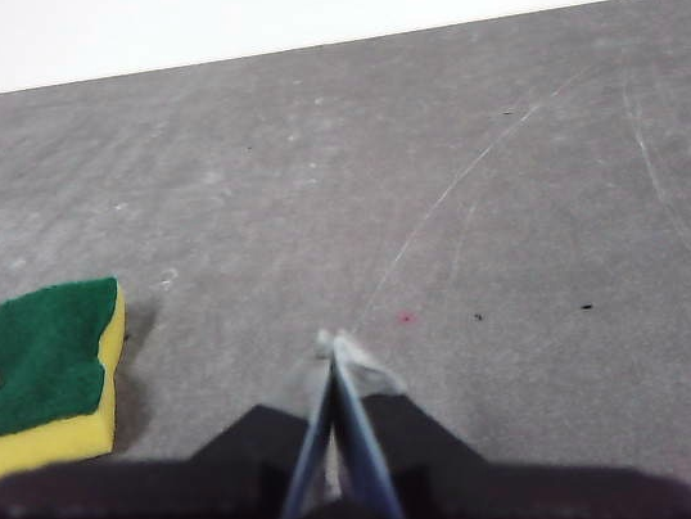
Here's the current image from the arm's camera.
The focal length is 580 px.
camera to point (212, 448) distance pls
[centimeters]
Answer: Approximately 8.4 cm.
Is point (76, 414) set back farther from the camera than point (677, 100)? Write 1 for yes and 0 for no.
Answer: 0
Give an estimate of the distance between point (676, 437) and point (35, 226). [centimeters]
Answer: Approximately 44.7 cm.
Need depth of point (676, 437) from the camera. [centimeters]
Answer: Approximately 23.1 cm.
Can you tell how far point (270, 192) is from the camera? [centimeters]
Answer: Approximately 44.3 cm.
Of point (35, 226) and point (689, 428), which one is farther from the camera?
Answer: Point (35, 226).
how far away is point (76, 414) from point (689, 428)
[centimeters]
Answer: Approximately 24.6 cm.
